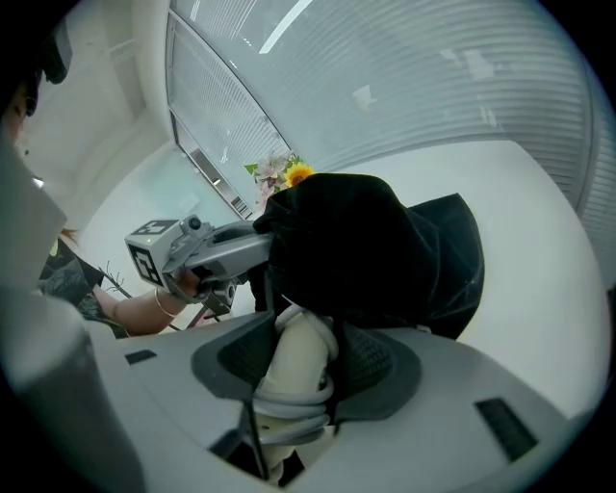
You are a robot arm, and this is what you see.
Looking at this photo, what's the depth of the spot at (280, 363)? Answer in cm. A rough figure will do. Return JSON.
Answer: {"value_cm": 7}
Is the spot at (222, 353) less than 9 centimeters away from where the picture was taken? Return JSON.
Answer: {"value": true}
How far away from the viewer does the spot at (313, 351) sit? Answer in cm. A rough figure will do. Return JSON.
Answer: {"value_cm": 8}
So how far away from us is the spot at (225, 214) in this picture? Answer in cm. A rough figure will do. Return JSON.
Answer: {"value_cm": 221}
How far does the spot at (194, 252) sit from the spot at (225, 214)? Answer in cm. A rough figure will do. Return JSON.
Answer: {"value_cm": 245}
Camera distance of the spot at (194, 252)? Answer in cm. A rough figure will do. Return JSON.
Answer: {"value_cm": 14}
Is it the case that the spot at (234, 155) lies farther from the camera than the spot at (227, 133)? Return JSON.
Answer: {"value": true}
